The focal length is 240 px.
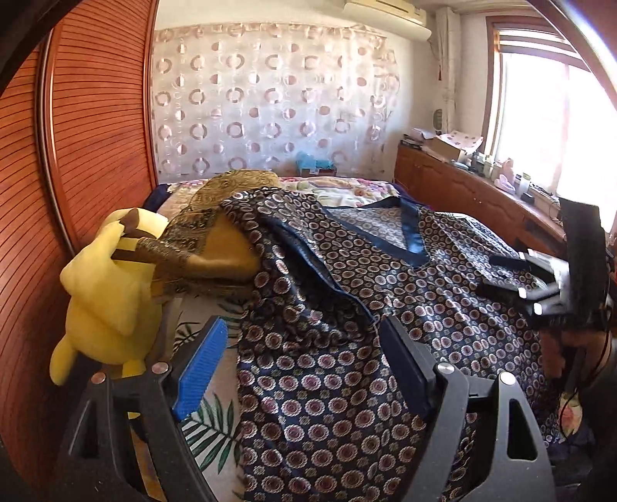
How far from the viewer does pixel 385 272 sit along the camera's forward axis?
1.001 ft

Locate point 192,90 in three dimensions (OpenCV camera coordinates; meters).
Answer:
(-0.863, -1.327, 1.385)

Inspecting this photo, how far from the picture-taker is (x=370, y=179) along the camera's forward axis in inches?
82.87

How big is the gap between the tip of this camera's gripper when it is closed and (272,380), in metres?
0.086

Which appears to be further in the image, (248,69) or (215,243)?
(248,69)

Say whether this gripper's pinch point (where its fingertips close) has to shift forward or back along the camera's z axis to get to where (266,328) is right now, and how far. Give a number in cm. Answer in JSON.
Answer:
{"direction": "forward", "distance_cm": 7.3}

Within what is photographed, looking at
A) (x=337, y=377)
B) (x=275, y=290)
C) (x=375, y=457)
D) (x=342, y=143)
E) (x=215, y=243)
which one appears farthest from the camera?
(x=342, y=143)

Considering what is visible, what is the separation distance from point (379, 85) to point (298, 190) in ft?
4.589

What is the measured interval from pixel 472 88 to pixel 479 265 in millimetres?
2086

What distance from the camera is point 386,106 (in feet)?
5.618

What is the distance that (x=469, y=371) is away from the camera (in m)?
0.180

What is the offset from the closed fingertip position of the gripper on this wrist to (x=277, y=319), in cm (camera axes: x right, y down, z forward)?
(-2.2, 1.8, 7.6)

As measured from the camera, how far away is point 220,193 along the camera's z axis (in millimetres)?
375

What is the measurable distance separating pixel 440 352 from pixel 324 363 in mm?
124

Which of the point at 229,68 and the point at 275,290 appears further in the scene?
the point at 229,68

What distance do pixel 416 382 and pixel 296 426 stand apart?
13.0cm

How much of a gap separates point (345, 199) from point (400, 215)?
0.723 m

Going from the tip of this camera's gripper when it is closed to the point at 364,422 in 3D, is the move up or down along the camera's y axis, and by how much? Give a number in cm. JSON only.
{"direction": "down", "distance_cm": 8.7}

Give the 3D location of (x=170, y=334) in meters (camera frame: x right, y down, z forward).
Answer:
(-0.296, 0.167, 0.462)

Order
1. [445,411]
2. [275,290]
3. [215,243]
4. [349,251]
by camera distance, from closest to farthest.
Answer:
[445,411]
[275,290]
[215,243]
[349,251]

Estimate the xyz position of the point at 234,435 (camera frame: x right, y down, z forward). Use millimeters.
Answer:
(-52, 135, 143)

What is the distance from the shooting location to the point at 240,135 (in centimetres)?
170.1

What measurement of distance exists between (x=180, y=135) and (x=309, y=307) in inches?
78.89

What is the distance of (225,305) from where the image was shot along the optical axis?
10.15 inches

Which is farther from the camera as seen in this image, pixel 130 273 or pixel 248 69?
pixel 248 69

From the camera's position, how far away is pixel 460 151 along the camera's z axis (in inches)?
53.67

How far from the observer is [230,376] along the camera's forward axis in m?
0.186
